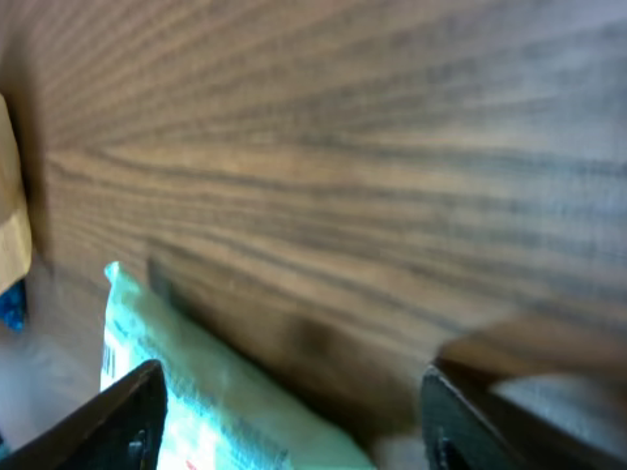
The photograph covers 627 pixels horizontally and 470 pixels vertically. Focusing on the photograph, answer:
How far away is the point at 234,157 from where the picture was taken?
0.13 m

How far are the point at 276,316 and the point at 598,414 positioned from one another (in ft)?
0.27

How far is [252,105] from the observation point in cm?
12.1

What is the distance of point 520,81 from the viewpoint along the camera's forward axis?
0.250 feet

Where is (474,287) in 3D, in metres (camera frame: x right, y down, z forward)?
(0.033, 0.011, 0.089)

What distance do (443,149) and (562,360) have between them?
0.05m

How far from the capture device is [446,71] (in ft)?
0.28

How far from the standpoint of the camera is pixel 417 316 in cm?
10.0

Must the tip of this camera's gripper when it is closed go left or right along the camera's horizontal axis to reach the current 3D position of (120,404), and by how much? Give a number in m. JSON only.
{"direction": "left", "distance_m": 0.029}

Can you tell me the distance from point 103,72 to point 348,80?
0.423ft

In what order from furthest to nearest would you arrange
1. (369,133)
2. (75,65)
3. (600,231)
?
(75,65), (369,133), (600,231)

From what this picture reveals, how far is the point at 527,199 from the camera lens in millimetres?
79

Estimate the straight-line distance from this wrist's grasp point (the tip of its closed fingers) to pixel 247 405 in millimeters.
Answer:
36

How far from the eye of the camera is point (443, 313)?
0.312ft

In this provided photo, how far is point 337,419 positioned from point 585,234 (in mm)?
83

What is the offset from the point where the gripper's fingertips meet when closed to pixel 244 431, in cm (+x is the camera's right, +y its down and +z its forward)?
(-1.4, 1.9, 2.0)

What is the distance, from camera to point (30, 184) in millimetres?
273

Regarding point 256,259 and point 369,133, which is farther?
point 256,259

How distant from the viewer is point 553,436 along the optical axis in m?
0.09

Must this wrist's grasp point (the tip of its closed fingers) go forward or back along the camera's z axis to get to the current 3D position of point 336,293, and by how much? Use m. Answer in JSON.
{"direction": "forward", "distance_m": 0.020}

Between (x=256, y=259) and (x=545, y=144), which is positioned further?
(x=256, y=259)

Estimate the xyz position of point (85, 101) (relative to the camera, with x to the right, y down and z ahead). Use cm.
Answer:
(-10.7, -6.3, 19.3)

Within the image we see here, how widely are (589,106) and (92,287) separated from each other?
24.1cm

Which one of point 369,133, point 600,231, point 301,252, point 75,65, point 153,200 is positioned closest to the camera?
point 600,231

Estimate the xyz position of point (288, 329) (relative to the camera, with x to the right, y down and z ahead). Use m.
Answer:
(-0.008, 0.029, 0.130)

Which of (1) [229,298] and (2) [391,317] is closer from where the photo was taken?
(2) [391,317]

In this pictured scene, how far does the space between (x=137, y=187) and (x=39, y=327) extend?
0.23 meters
